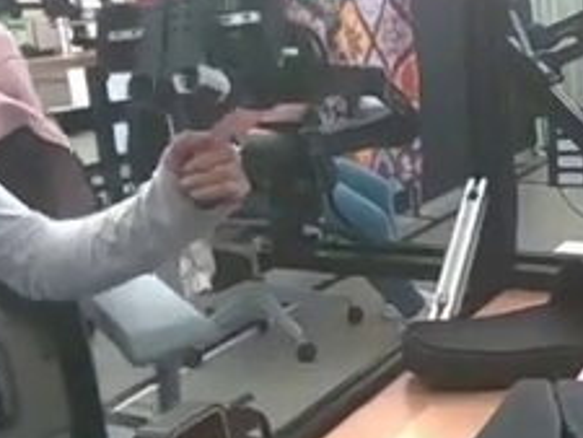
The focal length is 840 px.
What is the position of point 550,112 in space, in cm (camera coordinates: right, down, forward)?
(24.0, -10.1, 76.6)

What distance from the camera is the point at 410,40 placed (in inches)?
156.06

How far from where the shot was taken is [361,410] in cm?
58.5

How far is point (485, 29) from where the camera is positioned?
77.5 centimetres

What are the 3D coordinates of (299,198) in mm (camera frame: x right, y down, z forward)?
(12, -22, 956)

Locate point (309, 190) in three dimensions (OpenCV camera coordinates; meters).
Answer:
(0.023, -0.031, 0.953)

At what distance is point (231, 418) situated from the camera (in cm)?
50.5

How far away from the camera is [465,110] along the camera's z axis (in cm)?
80.2

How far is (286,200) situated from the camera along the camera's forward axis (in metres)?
0.956

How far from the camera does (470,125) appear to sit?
80.4 centimetres

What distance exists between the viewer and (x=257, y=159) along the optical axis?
0.925 meters

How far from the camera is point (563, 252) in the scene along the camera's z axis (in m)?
0.861
